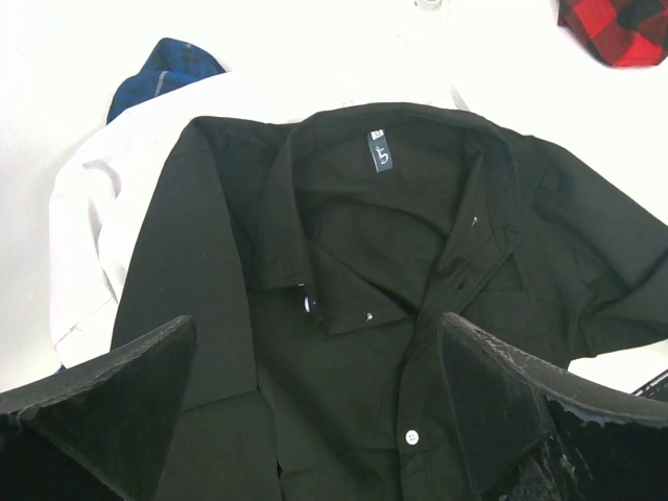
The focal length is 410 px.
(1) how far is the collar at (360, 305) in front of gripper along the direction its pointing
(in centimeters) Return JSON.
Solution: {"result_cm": 11}
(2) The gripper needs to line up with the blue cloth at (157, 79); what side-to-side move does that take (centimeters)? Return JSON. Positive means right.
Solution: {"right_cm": -16}
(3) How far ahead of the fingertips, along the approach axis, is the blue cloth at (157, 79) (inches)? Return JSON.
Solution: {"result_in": 11}
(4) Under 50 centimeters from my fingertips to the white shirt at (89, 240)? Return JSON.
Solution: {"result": true}
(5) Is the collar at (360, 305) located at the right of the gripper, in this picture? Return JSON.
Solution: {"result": true}
